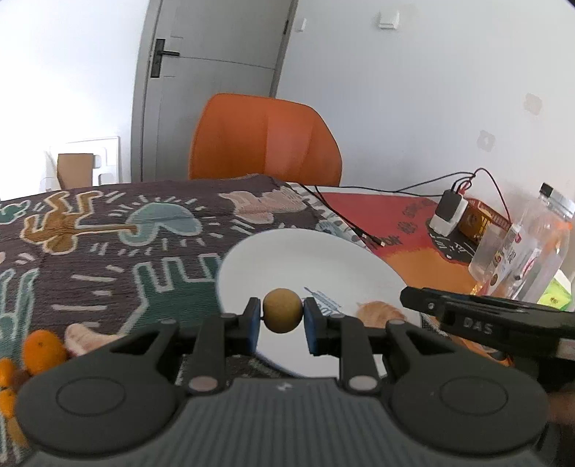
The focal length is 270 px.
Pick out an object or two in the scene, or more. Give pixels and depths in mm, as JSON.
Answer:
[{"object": "smooth white plate", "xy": [287, 258], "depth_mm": 312}]

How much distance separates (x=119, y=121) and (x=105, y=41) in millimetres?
503

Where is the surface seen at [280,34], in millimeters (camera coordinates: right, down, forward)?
(-41, -1263, 1394)

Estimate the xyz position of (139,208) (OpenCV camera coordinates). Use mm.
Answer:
(-218, -38, 359)

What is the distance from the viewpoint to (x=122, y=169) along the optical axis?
1396mm

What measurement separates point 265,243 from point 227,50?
153.2cm

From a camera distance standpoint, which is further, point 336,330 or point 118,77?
point 118,77

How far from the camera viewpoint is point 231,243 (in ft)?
1.123

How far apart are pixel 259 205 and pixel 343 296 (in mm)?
213

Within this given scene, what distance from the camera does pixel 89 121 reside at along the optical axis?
3.755 feet

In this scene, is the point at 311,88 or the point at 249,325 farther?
the point at 311,88

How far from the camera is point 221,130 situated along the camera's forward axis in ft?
2.206

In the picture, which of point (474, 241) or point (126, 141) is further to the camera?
point (126, 141)

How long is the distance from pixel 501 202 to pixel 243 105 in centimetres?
79.9

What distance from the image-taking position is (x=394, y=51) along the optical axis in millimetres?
829

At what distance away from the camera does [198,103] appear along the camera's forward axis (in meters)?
1.432

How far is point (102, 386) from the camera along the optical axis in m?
0.047

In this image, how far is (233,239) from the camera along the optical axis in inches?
13.75
